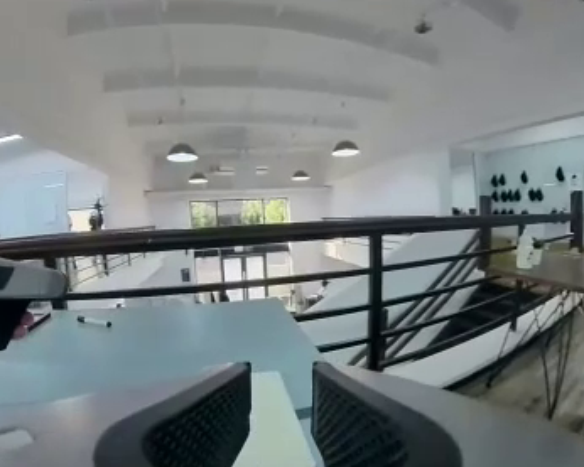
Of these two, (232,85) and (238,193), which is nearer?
(232,85)

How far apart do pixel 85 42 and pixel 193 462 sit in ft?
14.90

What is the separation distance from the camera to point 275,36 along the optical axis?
3.15 m

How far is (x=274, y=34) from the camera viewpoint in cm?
310.3

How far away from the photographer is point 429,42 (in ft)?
10.23

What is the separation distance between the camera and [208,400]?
0.266ft

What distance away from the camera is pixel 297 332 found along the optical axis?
0.62 meters

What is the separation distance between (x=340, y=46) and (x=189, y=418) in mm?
4518

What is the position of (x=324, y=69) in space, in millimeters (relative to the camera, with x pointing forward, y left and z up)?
(3967, -588, 2834)

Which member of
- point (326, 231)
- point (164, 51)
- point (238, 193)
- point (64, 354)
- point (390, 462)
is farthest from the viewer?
point (238, 193)

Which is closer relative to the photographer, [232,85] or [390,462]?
[390,462]

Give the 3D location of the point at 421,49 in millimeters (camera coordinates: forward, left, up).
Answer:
(3315, -2074, 2923)

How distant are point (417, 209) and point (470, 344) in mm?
3722

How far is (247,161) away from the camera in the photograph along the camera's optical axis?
6.14m

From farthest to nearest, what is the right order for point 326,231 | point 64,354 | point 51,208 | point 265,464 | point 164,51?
1. point 51,208
2. point 164,51
3. point 326,231
4. point 64,354
5. point 265,464

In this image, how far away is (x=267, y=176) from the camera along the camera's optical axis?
6.40m

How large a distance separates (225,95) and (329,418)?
5.19 metres

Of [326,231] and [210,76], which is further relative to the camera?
[210,76]

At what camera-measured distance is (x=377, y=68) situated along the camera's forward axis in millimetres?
3891

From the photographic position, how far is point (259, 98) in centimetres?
460.3

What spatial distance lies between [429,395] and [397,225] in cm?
119.3

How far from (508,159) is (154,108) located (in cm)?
711.2

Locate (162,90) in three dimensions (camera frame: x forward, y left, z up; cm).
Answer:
(389.3, 228.4, 258.4)
